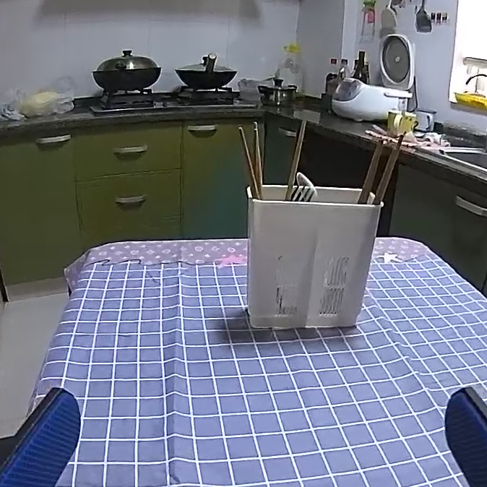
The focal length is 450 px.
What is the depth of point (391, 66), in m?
1.833
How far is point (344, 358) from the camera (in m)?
0.479
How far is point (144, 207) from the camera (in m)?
1.924
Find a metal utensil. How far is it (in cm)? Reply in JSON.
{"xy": [423, 20], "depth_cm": 168.4}
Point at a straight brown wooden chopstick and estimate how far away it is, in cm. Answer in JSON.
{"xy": [363, 196], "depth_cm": 50.2}
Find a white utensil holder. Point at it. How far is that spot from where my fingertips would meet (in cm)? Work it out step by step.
Where the fingertips would meet: pixel (260, 386), depth: about 13.1 cm
White utensil holder: pixel (311, 251), depth: about 48.0 cm
Forward = object depth - fingertip depth = 48.0 - 13.1 = 34.9 cm
Right of the fingertips: about 5.5 cm
Down from the fingertips: about -5.5 cm
Total distance = sqrt(forward^2 + right^2 + down^2) = sqrt(34.9^2 + 5.5^2 + (-5.5)^2) = 35.8 cm
